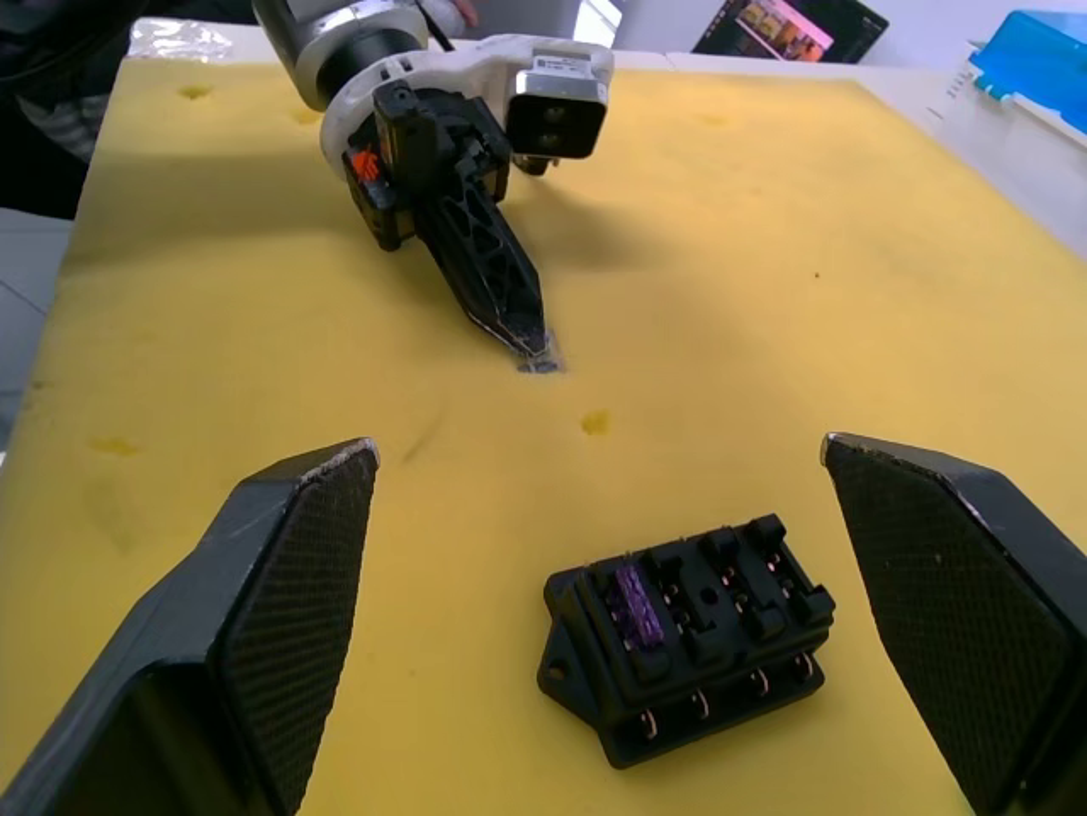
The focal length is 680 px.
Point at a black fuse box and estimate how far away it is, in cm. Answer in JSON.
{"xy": [681, 638], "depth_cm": 16.6}
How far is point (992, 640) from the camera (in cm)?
6.7
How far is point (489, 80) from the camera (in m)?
0.279
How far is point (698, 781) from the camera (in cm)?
17.0
